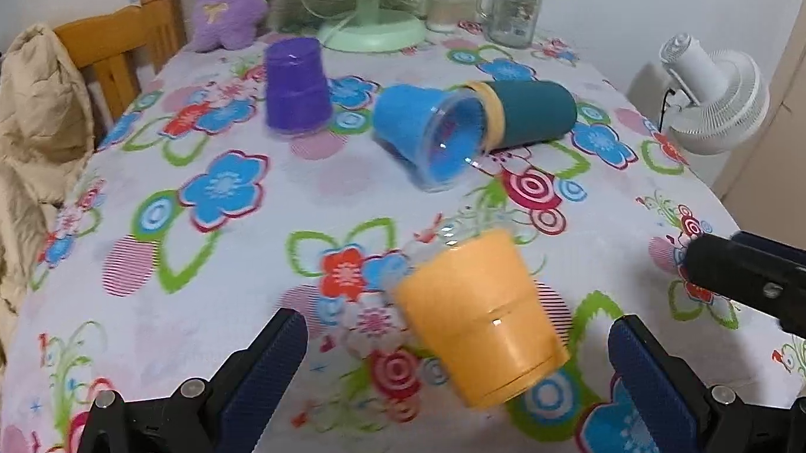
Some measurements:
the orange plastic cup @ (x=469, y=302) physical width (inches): 2.2
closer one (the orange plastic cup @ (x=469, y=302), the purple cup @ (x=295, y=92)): orange plastic cup
